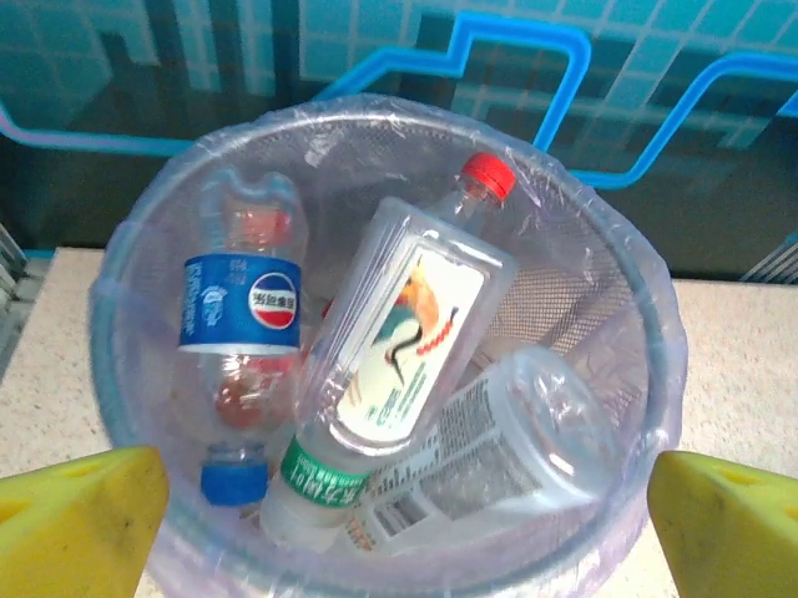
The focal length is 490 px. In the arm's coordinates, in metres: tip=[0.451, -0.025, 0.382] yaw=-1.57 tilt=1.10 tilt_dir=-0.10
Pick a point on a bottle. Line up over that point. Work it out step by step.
Bottle: at (425, 287)
Going straight down, the gripper lands at: (354, 553)
Error right in the image ≈ 0.016 m
Error up in the image ≈ 0.082 m
Image right, in the arm's axes = (cos(yaw), sin(yaw)) = (cos(-1.57), sin(-1.57)) = (0.001, -1.000)
Image up, in the arm's axes = (-sin(yaw), cos(yaw)) = (1.000, 0.001)
Move = error right × image right + error up × image up = 0.016 × (0.001, -1.000) + 0.082 × (1.000, 0.001) = (0.082, -0.016) m
New position = tip + move = (0.451, -0.025) + (0.082, -0.016) = (0.533, -0.041) m
Distance to move = √(0.082² + (-0.016)²) = 0.084 m
Lined up already (within 0.02 m)? 0.084 ≥ 0.02, so no
